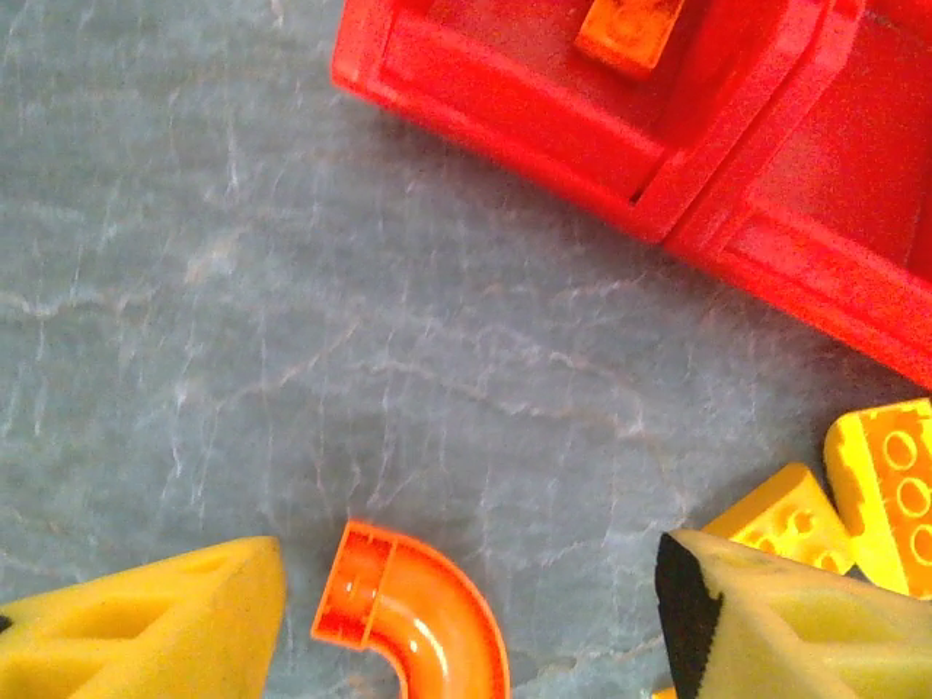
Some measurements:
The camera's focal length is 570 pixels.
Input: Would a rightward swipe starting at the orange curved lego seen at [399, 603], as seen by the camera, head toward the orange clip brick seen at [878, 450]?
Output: yes
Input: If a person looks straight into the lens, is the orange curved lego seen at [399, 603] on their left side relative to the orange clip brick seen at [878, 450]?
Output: no
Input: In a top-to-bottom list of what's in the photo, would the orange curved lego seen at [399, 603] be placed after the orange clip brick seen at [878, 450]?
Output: yes
